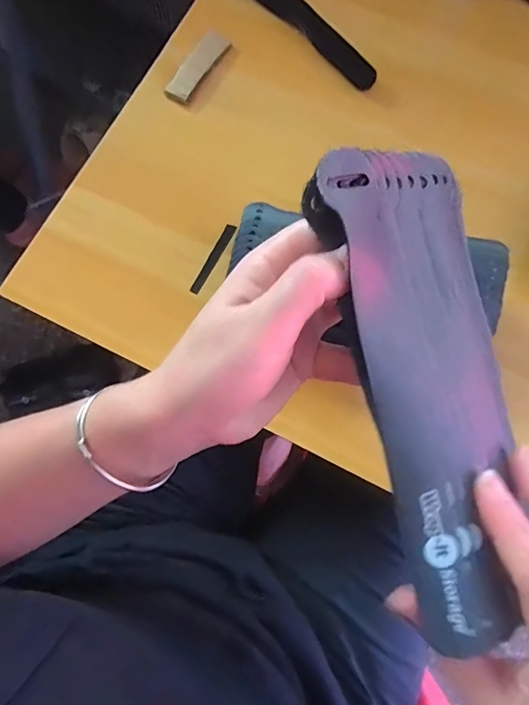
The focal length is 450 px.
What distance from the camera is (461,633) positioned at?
0.174m

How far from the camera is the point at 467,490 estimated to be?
0.586 feet

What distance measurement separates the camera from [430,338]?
0.185m

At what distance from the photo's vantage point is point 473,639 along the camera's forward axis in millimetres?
173

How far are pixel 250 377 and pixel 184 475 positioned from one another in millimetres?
305

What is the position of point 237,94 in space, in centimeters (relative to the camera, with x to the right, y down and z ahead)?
(-2.8, -26.6, 46.0)

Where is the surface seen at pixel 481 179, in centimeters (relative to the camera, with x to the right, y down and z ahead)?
(21.6, -17.2, 44.3)

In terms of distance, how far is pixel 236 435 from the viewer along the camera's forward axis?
8.13 inches

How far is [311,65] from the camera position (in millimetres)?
468

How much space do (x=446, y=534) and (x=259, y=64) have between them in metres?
0.483

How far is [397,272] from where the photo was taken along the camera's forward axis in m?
0.182

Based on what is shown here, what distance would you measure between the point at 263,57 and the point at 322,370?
40.3cm

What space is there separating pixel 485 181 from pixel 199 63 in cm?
31.5

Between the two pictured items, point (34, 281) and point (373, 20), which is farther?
point (373, 20)

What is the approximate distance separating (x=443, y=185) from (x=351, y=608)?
12.43 inches

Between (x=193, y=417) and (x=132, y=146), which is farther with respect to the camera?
(x=132, y=146)

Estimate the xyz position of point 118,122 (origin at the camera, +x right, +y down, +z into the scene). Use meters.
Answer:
(-0.144, -0.227, 0.440)

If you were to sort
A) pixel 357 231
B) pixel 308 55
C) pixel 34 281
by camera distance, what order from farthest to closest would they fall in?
pixel 308 55, pixel 34 281, pixel 357 231

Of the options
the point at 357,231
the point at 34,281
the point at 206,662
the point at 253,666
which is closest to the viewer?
the point at 357,231

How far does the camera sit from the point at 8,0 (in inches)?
25.23

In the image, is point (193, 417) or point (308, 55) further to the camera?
point (308, 55)

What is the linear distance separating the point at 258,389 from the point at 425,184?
0.118 meters

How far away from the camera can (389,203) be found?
0.605 ft
